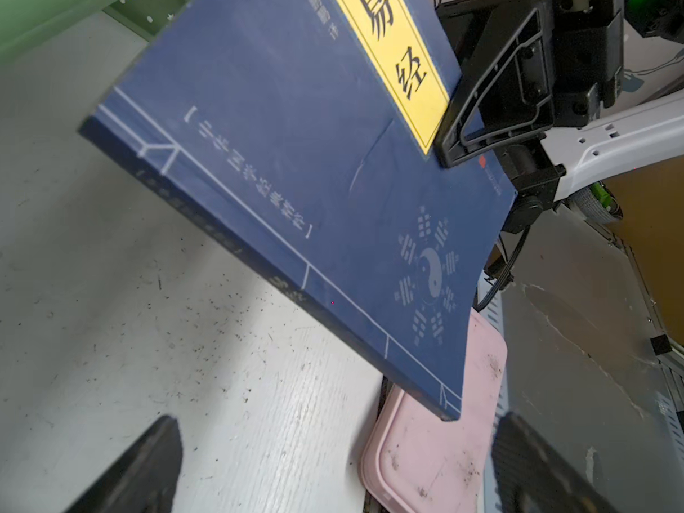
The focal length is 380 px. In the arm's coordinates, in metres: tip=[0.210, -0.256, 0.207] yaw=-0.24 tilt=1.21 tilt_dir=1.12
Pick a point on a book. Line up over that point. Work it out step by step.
Book: at (273, 114)
Where the gripper would land: (172, 503)
Error right in the picture ≈ -0.033 m, ignoring height (the point only appears right of the landing spot because of the viewpoint)
Error up in the picture ≈ 0.071 m
Picture right, in the arm's axes = (cos(yaw), sin(yaw)) = (cos(-0.24), sin(-0.24)) = (0.971, -0.238)
Picture up, in the arm's axes = (-sin(yaw), cos(yaw)) = (0.238, 0.971)
Move = error right × picture right + error up × picture up = -0.033 × (0.971, -0.238) + 0.071 × (0.238, 0.971) = (-0.015, 0.077) m
Goal = tip + move = (0.210, -0.256) + (-0.015, 0.077) = (0.195, -0.179) m
Length of the move = √((-0.015)² + 0.077²) = 0.078 m
Lined up before moving (within 0.02 m)? 0.078 ≥ 0.02, so no
